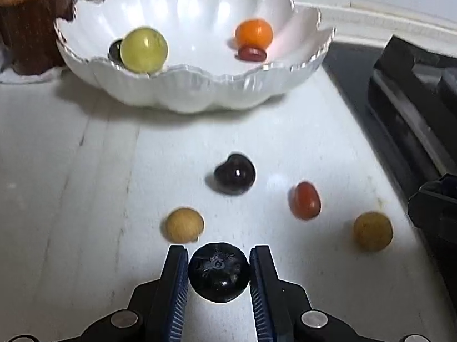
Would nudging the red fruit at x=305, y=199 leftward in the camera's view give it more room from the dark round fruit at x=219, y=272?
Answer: No
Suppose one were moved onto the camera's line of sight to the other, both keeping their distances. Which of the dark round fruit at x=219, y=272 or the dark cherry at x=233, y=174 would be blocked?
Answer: The dark cherry
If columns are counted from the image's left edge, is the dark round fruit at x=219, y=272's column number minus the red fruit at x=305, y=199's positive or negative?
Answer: Negative
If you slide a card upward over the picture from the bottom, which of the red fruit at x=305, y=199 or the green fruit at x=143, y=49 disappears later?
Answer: The green fruit
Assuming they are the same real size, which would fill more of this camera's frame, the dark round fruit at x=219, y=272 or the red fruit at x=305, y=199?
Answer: The dark round fruit
